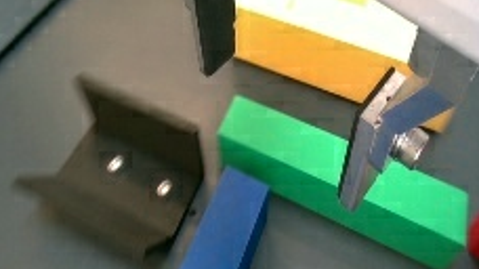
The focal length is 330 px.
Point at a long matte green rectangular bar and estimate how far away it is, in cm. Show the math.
Position in the image: (423, 217)
Edge pixels: (223, 121), (465, 238)
Apparent size = sqrt((465 - 223)^2 + (238 - 121)^2) = 269 px
True size ≈ 19.8 cm
Depth = focal length * true size / apparent size = 330 * 19.8 / 269 = 24.3 cm
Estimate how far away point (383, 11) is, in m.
0.323
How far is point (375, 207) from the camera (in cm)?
24.9
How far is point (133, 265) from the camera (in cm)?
26.1
